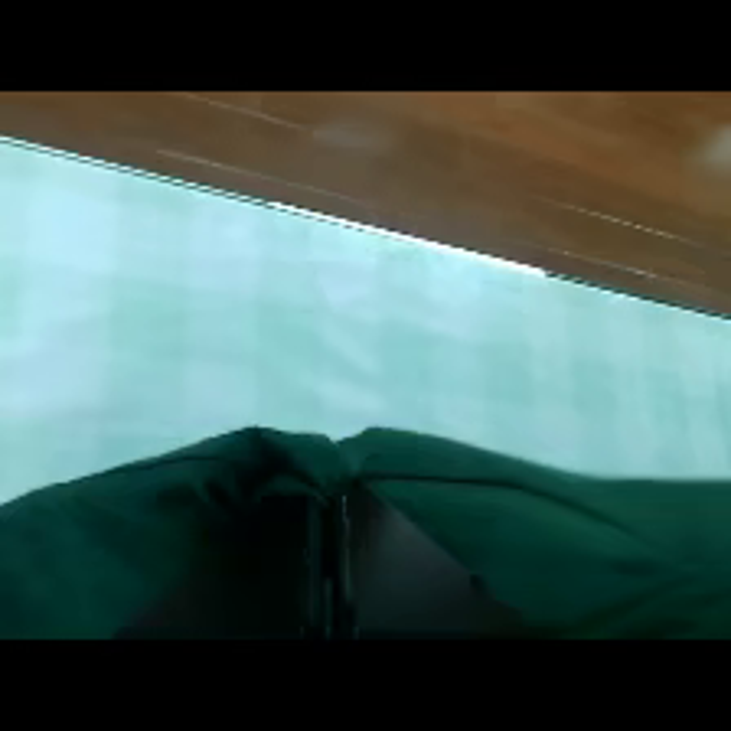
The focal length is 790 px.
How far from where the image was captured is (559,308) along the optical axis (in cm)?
53.3

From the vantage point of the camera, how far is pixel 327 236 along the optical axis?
451 millimetres

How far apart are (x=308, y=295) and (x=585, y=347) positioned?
0.701 ft

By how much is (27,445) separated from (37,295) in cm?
7.0

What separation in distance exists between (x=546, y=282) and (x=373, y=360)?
161 millimetres

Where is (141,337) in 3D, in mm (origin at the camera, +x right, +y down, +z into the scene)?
(-96, -20, 379)

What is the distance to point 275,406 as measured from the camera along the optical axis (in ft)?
1.327

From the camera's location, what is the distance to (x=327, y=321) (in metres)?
0.435

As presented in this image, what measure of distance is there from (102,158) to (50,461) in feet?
0.516

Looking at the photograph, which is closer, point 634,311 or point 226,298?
point 226,298

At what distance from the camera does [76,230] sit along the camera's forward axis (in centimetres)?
37.6

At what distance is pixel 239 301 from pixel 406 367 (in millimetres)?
106

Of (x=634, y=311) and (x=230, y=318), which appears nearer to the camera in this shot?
(x=230, y=318)

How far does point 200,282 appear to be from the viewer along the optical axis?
0.402m

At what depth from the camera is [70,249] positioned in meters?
0.372

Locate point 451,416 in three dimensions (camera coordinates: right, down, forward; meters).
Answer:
(0.065, 0.022, 0.461)

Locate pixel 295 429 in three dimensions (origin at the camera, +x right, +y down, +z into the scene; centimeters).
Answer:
(-2.4, 2.6, 40.7)

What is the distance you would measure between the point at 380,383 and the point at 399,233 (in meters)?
0.100

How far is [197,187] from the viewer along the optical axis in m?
0.417

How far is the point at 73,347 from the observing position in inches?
14.21
